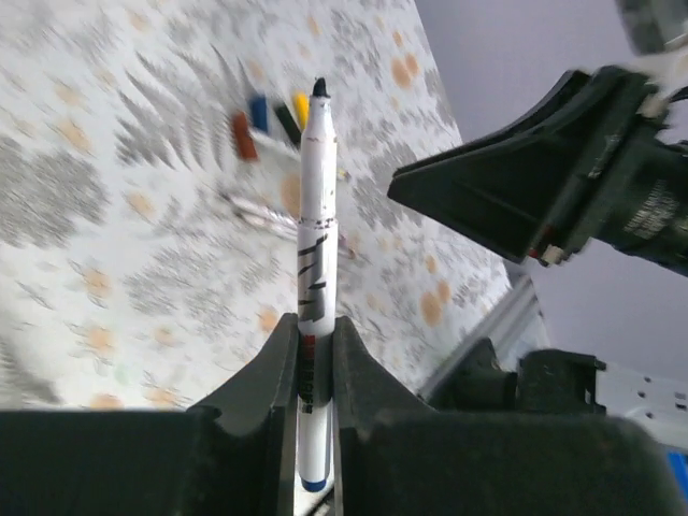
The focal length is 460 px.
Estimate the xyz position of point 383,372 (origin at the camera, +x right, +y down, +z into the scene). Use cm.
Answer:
(0.8, 2.3, 9.4)

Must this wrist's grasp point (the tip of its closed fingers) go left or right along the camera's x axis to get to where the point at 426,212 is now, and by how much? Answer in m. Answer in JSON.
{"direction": "right", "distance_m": 0.054}

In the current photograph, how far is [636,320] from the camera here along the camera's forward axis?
0.717 meters

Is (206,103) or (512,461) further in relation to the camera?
(206,103)

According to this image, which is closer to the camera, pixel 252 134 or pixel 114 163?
pixel 114 163

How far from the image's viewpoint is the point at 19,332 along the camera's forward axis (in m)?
0.245

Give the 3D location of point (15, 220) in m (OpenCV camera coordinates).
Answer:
(-0.187, -0.021, 0.253)

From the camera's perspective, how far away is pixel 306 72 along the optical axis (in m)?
0.467

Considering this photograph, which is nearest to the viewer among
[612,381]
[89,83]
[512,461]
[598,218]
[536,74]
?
[512,461]

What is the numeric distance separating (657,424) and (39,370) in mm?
480

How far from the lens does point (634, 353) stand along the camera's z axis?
0.735m

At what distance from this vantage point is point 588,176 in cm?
22.8

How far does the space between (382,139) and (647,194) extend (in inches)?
13.57

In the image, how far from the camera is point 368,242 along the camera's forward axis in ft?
1.596

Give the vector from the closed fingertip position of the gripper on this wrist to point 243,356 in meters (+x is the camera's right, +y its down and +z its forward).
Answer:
(-0.068, 0.054, 0.199)

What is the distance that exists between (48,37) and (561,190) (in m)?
0.320

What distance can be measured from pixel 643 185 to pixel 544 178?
48 millimetres

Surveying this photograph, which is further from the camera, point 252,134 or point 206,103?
point 252,134

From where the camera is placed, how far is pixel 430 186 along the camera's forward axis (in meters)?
0.252

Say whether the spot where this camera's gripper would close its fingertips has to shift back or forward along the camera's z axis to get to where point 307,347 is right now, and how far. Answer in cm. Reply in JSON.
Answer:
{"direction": "back", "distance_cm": 3.2}

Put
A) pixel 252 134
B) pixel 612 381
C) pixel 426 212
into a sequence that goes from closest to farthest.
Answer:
pixel 426 212 < pixel 252 134 < pixel 612 381

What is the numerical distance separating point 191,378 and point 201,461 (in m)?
0.304

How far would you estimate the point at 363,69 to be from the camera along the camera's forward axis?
544 mm

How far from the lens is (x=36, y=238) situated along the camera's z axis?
0.852 feet

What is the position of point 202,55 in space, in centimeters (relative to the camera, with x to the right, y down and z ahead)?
(-11.6, -16.6, 37.4)

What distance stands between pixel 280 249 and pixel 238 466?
0.354 m

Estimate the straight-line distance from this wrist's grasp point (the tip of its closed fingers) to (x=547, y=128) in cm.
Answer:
15.5
